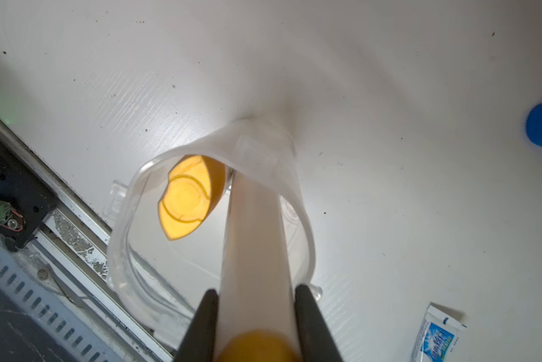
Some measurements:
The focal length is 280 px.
Seen from the camera, which is farther off, the inner bottle at pixel (186, 197) or the tube at pixel (429, 352)?
The tube
Before I pick it up, is the inner bottle at pixel (186, 197) wider than 2 in? True or false?
False
